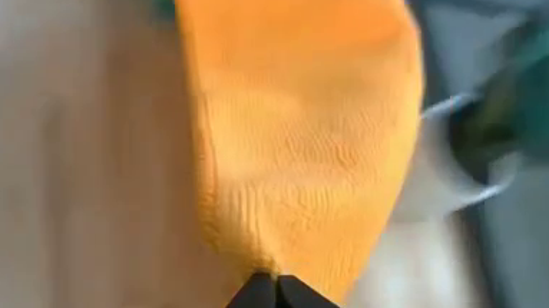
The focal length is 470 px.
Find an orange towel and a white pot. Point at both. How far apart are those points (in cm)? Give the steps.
Orange towel: at (298, 30), depth ≈ 17.3 cm
White pot: at (442, 189), depth ≈ 41.0 cm
Gap in the image plane ≈ 16.2 cm
Depth gap = 41.0 - 17.3 = 23.7 cm
Distance = sqrt(gap in the image plane^2 + depth gap^2) = sqrt(16.2^2 + 23.7^2) = 28.7 cm
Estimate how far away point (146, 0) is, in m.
0.417
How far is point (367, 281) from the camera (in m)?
0.430
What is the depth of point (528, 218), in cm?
54.5
